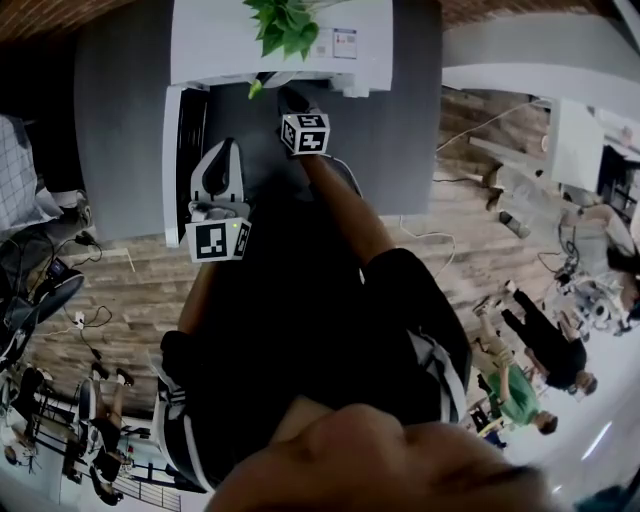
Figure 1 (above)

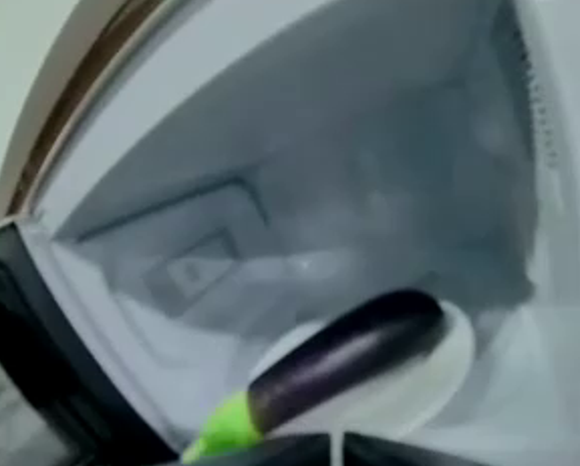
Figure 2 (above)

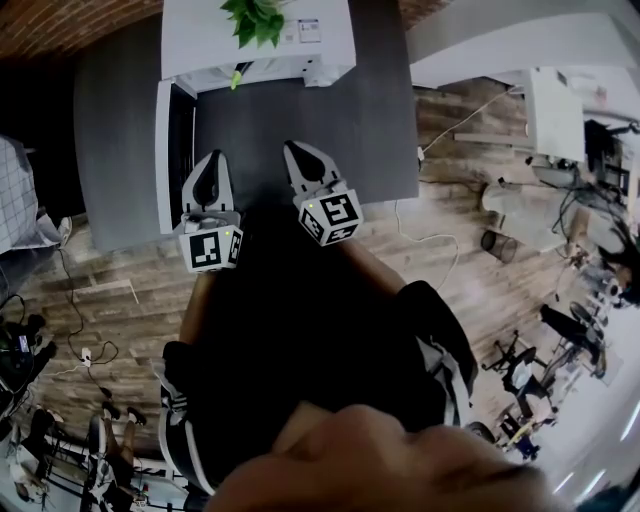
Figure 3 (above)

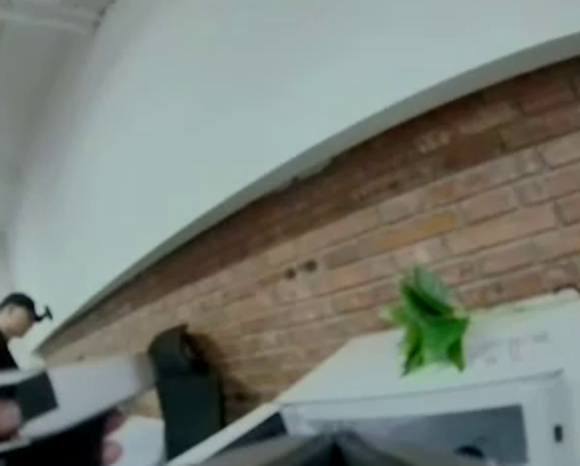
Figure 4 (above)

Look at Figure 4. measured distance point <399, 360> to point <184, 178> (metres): 0.775
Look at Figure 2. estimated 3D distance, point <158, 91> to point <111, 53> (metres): 0.728
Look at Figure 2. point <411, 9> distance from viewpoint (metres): 0.083
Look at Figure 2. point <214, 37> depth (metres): 0.089
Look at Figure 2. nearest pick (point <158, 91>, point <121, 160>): point <158, 91>
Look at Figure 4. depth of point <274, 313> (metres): 0.872
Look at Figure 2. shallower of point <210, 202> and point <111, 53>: point <210, 202>
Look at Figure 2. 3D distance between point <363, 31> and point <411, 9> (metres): 0.018
